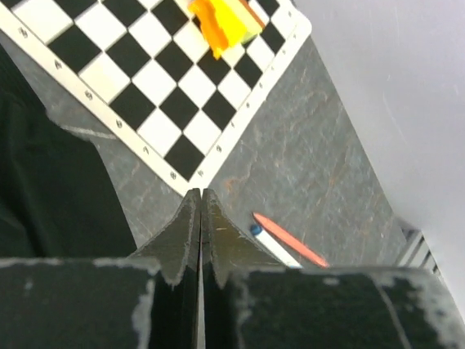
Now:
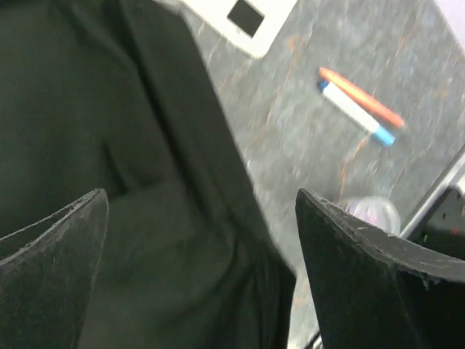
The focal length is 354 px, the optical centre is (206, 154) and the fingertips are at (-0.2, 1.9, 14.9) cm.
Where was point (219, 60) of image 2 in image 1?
[150, 206]
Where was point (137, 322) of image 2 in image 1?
out of view
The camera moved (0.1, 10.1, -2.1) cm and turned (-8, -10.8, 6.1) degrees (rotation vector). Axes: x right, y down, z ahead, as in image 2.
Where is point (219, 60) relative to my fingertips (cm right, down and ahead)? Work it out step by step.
Same point in image 1: (150, 206)
Lens distortion: small
Without the rotation = (150, 206) rotated by (8, 10.8, -6.1) degrees = (221, 158)
Parallax in y = 158 - 60 = 98 px
Pixels from centre = 158 - 154 = 4 px
Depth = (focal length · move down - pixels from centre · move ahead) / parallax = (354 · 10.1 - 4 · (-2.1)) / 98 = (3575.4 - (-8.4)) / 98 = 3583.8 / 98 = 36.6 cm
Right of the camera = (x - centre x) · depth / focal length = (219 - 206) · 36.6 / 354 = 1.3 cm
Down from the camera = (y - centre y) · depth / focal length = (60 - 154) · 36.6 / 354 = -9.7 cm
Offset = (right, down, depth) - fingertips = (1.3, -9.7, 36.6) - (-0.2, 1.9, 14.9) = (1.5, -11.6, 21.7) cm
Would closing now pinch that exact spot? no
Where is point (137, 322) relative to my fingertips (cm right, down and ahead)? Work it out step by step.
Same point in image 1: out of view, so can't triangulate
Depth by eye ≈ 25.2 cm
Right of the camera = (x - centre x) · depth / focal length = (137 - 206) · 25.2 / 354 = -4.9 cm
Down from the camera = (y - centre y) · depth / focal length = (322 - 154) · 25.2 / 354 = 12.0 cm
Offset = (right, down, depth) - fingertips = (-4.9, 12.0, 25.2) - (-0.2, 1.9, 14.9) = (-4.7, 10.1, 10.3) cm
Would closing now pinch that exact spot? no
